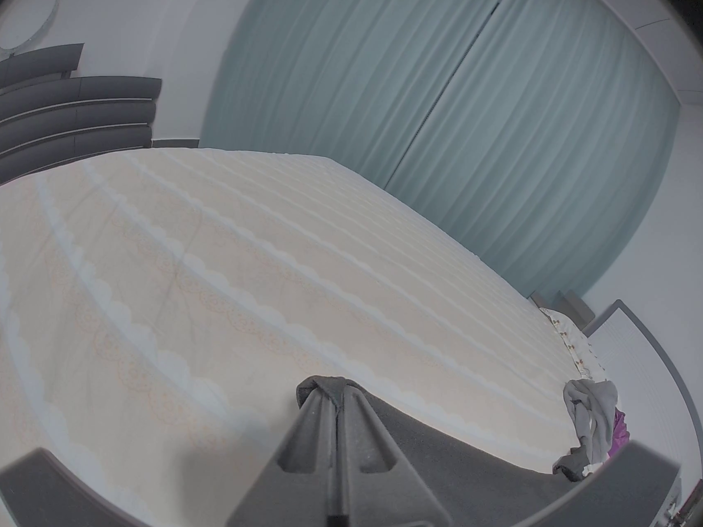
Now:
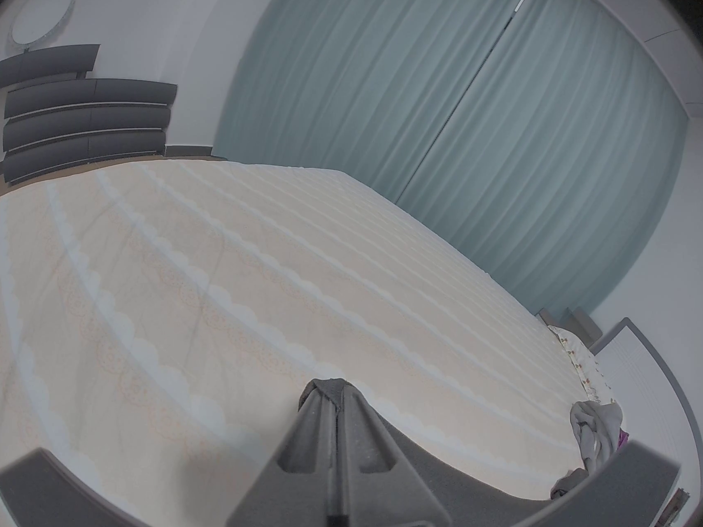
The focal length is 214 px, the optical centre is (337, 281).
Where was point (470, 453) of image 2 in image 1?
[453, 422]
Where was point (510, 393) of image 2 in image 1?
[498, 366]
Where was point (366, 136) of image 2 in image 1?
[352, 122]
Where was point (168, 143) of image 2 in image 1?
[154, 138]
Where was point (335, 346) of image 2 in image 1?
[307, 310]
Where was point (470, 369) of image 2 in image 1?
[453, 340]
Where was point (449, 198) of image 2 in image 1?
[437, 182]
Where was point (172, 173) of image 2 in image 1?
[154, 160]
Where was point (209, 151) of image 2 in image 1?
[196, 143]
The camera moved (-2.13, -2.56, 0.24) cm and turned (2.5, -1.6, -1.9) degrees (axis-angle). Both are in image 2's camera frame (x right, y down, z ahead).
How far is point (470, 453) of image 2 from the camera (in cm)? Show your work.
Same point in image 1: (453, 422)
Lens distortion: too large to triangulate
Depth: about 15.5 cm
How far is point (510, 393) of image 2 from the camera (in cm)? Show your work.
Same point in image 1: (498, 366)
Lens distortion: too large to triangulate
Depth: about 26.2 cm
